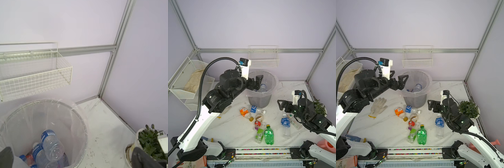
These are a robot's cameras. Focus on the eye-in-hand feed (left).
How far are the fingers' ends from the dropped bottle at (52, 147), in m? roughly 0.383 m
